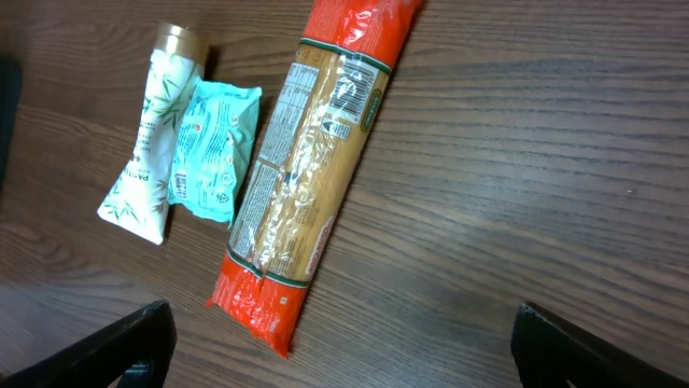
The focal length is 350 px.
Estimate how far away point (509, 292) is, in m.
0.24
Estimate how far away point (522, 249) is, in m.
0.24
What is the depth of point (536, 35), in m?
0.24
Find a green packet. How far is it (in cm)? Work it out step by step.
Location: (211, 160)
Opposite edges: (198, 216), (228, 84)
Size in the image = sqrt((228 - 198)^2 + (216 - 84)^2) = 135 px
Physical size ≈ 12.9 cm
Depth = focal length * physical size / size in the image = 350 * 12.9 / 135 = 33.4 cm
